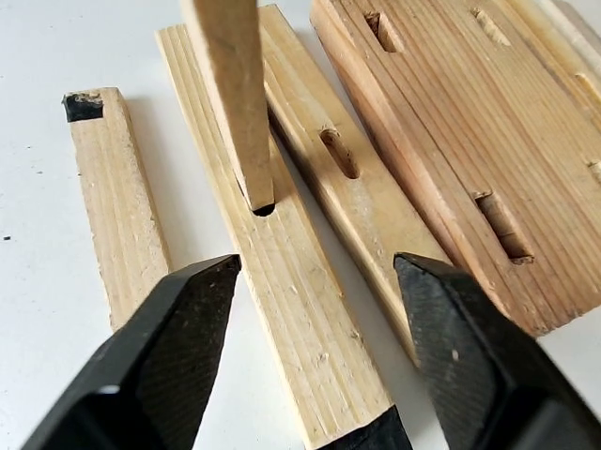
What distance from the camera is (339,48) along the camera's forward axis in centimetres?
17.6

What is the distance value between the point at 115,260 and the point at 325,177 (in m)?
0.104

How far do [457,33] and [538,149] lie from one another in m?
0.091

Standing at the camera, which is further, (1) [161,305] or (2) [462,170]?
(2) [462,170]

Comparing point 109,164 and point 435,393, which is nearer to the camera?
point 435,393

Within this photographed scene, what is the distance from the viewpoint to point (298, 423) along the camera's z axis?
0.105 m

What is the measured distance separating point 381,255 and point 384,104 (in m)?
0.086

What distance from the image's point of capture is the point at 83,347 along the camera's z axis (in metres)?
0.122

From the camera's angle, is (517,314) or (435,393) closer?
(435,393)

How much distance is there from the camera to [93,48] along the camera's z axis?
7.20 inches

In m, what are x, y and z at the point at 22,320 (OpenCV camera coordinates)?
(-0.124, 0.033, 0.122)

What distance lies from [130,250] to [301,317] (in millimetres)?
86

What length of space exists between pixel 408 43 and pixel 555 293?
0.512 feet

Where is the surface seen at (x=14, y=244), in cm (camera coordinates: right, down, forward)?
(-13.7, 0.1, 13.2)

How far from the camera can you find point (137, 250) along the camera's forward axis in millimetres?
133

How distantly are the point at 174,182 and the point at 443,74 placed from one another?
16.4cm

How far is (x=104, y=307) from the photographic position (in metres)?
0.128

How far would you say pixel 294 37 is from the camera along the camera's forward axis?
0.170 metres

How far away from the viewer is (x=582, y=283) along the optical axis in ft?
0.424

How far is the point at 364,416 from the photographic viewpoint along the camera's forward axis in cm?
10.6

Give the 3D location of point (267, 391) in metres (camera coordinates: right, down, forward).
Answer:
(-0.018, 0.064, 0.123)
